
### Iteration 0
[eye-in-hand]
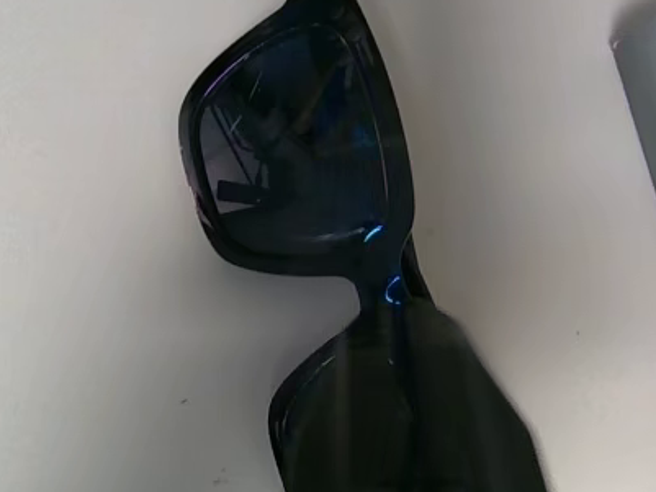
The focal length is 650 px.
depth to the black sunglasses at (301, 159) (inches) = 5

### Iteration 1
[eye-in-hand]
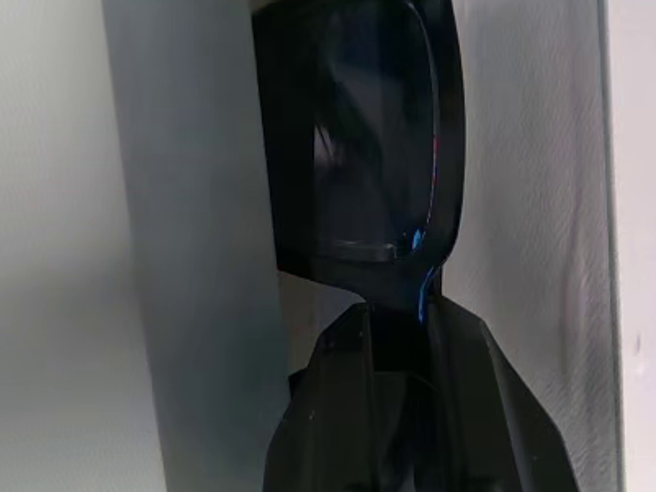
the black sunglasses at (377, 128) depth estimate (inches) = 5
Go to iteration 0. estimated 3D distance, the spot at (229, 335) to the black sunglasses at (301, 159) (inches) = 2

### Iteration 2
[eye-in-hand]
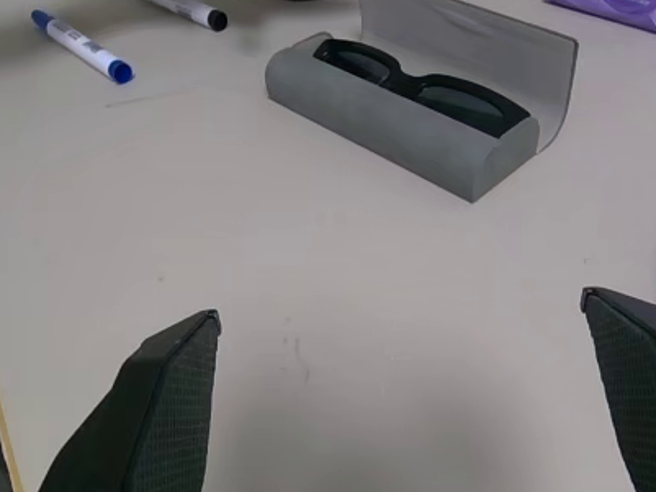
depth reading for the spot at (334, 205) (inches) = 13
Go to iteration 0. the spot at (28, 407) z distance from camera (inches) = 6
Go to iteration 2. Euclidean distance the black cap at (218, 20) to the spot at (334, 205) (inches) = 9
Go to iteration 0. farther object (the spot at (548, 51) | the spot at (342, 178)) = spot at (548, 51)
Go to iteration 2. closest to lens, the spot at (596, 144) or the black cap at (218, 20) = spot at (596, 144)
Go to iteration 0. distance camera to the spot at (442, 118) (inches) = 7
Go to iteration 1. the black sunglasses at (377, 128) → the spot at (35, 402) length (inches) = 3
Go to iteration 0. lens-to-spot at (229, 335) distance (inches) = 6
